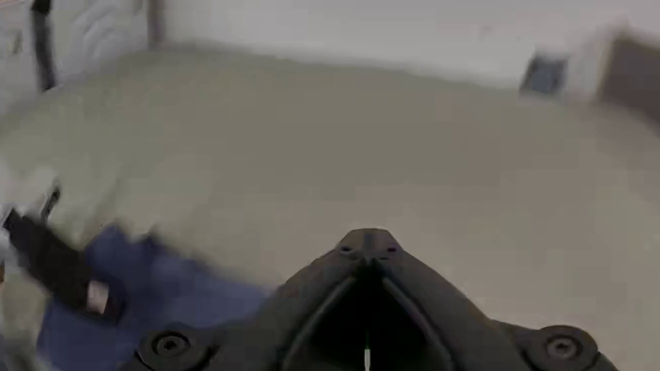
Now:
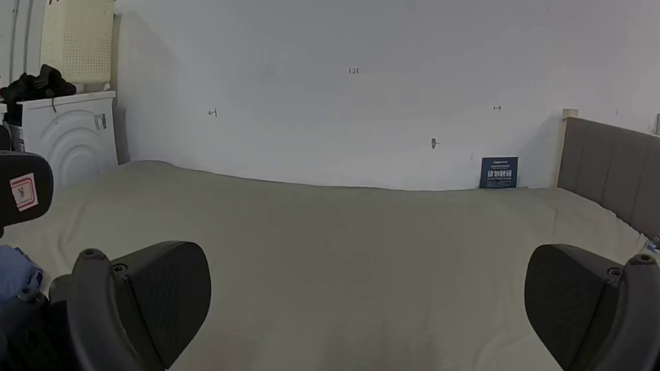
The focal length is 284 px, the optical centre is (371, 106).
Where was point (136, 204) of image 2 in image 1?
[174, 71]
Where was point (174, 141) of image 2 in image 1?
[212, 20]
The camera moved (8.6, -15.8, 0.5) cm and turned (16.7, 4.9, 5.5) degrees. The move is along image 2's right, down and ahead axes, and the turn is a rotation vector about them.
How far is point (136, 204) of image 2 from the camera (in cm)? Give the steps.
In image 1: (174, 71)
Lens distortion: too large to triangulate
Depth by eye: about 68.4 cm
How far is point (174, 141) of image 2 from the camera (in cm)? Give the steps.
In image 1: (212, 20)
Lens distortion: too large to triangulate
Depth by eye: about 117.5 cm
